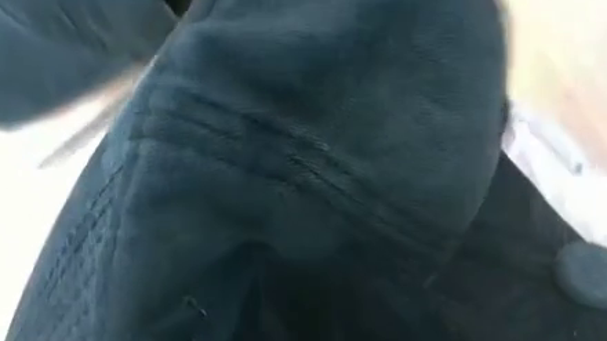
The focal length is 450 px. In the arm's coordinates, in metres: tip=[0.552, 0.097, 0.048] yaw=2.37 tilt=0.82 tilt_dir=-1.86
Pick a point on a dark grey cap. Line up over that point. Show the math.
Dark grey cap: pixel (305, 170)
Where the gripper would land: (312, 264)
Offset right in the picture ≈ -0.002 m
Offset up in the picture ≈ 0.028 m
Picture right, in the arm's axes = (cos(yaw), sin(yaw)) = (cos(2.37), sin(2.37)) = (-0.717, 0.697)
Picture up, in the arm's axes = (-sin(yaw), cos(yaw)) = (-0.697, -0.717)
Move = offset right × picture right + offset up × picture up = -0.002 × (-0.717, 0.697) + 0.028 × (-0.697, -0.717) = (-0.018, -0.021) m
New position = tip + move = (0.552, 0.097) + (-0.018, -0.021) = (0.534, 0.076) m
Distance to move = √((-0.018)² + (-0.021)²) = 0.028 m
Already lined up (within 0.02 m)? 0.028 ≥ 0.02, so no
